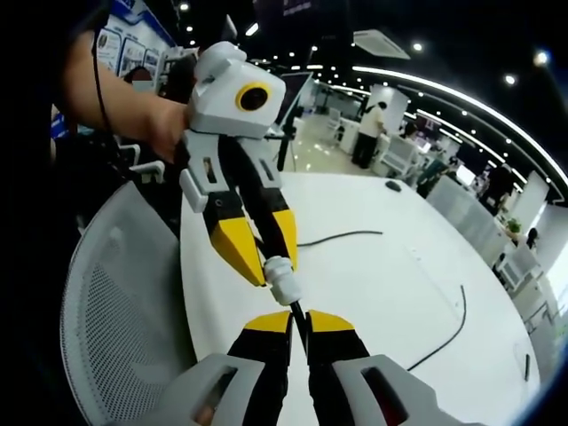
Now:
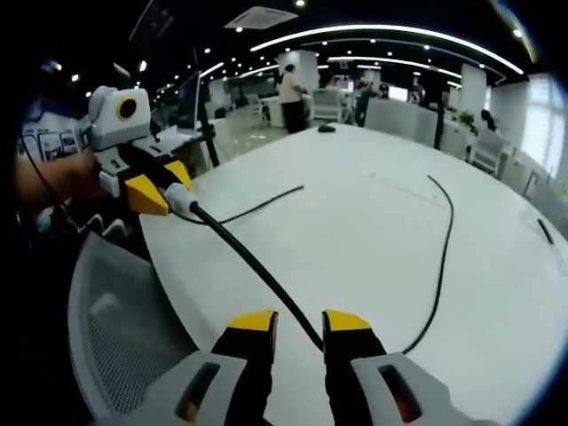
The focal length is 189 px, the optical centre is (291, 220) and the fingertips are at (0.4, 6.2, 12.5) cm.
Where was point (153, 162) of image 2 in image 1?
[259, 194]
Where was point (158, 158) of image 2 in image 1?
[267, 191]
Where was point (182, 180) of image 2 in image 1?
[288, 249]
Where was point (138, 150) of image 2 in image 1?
[245, 159]
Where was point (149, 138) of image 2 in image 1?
[261, 144]
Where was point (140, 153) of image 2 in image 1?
[247, 168]
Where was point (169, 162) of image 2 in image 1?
[280, 209]
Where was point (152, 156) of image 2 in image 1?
[260, 183]
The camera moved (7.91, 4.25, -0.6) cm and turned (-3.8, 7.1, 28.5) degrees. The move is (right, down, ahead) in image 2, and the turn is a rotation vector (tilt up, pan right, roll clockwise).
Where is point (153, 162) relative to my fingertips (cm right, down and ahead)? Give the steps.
Match in image 1: (259, 194)
Lens distortion: too large to triangulate
Depth ≈ 13.9 cm
Right of the camera ≈ -13.3 cm
Down from the camera ≈ -5.6 cm
Offset = (right, down, depth) − fingertips = (-13.3, -5.6, 13.9) − (0.4, 6.2, 12.5) = (-13.7, -11.8, 1.4) cm
If I closed now, would that point be between the fingertips? no
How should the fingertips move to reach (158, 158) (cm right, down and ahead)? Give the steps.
Match in image 1: (267, 191)
Lens distortion: too large to triangulate
Depth ≈ 14.4 cm
Right of the camera ≈ -13.2 cm
Down from the camera ≈ -6.2 cm
Offset = (right, down, depth) − fingertips = (-13.2, -6.2, 14.4) − (0.4, 6.2, 12.5) = (-13.6, -12.4, 1.9) cm
If I closed now, would that point be between the fingertips? no
